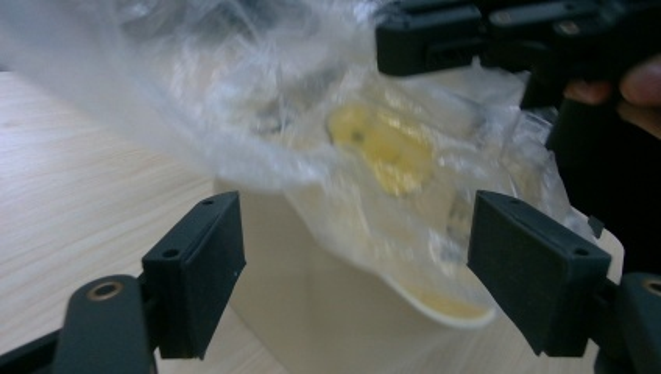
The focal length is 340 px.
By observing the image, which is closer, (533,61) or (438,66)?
(533,61)

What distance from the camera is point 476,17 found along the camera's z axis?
129 mm

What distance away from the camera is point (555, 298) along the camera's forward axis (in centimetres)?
6.8

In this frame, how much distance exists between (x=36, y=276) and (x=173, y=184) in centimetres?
11.5

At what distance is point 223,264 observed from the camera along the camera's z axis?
0.086 metres

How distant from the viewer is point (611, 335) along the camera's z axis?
0.204 ft

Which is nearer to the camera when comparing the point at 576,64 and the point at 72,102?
the point at 576,64

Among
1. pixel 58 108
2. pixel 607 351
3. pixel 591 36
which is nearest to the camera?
pixel 607 351

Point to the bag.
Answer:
(234, 100)

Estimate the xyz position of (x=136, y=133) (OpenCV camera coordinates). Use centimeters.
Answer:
(-19.1, -5.3, 33.1)

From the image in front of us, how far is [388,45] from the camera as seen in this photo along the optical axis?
140mm

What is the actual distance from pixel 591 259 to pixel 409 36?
0.339 ft

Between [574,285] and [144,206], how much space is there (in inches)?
11.48

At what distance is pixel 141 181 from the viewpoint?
29.3cm

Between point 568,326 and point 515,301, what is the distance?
14mm

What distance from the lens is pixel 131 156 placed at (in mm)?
310

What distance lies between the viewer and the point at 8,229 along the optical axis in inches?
9.14

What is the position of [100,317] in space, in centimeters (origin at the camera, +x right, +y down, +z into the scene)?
(-3.8, 2.1, 5.5)
